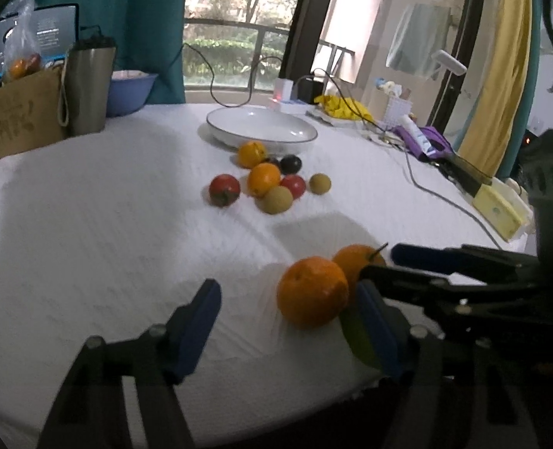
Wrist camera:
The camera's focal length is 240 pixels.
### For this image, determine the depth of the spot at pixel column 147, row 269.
That's 0.147 m.

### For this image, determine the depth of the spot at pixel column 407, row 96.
That's 0.551 m.

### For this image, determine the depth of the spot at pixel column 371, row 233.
That's 0.231 m.

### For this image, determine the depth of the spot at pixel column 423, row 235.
That's 0.249 m.

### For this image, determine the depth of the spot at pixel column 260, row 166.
That's 0.232 m.

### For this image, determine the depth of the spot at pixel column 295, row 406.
That's 0.101 m.

